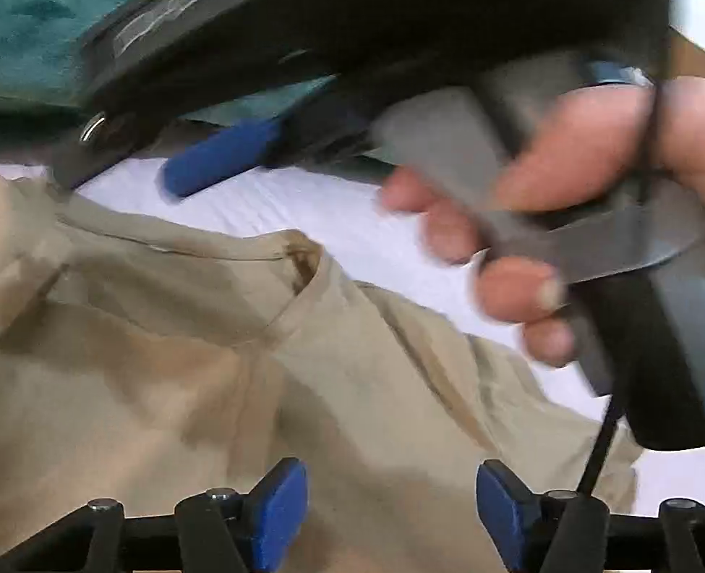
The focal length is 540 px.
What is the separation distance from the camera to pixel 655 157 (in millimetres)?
99

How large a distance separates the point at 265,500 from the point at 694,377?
0.322 ft

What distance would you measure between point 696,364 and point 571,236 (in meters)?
0.04

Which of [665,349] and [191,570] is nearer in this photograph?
[191,570]

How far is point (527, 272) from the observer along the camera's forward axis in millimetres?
126

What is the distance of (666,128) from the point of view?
9.5cm

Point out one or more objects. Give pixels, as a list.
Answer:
- beige T-shirt (130,361)

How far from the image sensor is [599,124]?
0.10 meters

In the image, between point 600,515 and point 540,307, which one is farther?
point 540,307

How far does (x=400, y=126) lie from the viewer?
0.13 meters

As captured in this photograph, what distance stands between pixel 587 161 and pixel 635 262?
0.081ft

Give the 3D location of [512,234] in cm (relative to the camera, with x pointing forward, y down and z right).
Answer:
(12.7, -1.3, 3.8)

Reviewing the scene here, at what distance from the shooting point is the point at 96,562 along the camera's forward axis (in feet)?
0.23

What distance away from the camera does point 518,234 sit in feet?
0.41

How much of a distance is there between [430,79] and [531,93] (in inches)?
0.92

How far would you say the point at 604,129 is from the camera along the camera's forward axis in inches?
3.88

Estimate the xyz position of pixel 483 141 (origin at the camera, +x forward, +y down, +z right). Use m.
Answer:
(0.123, -0.035, 0.030)
